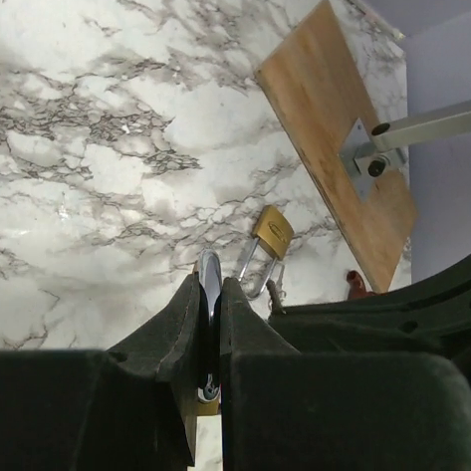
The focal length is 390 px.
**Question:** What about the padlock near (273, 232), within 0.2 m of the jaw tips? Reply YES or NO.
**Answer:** NO

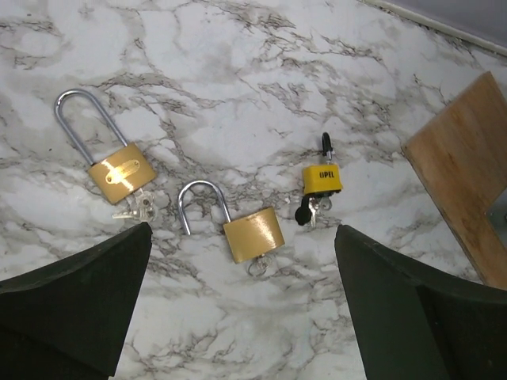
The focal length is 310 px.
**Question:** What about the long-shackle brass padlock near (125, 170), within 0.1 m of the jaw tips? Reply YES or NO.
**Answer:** NO

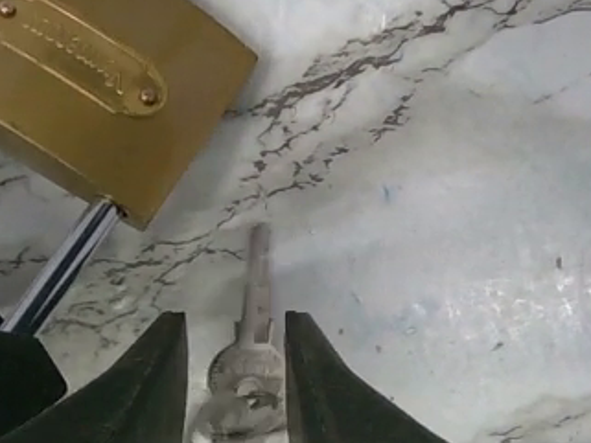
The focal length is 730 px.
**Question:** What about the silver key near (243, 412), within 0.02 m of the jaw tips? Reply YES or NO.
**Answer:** NO

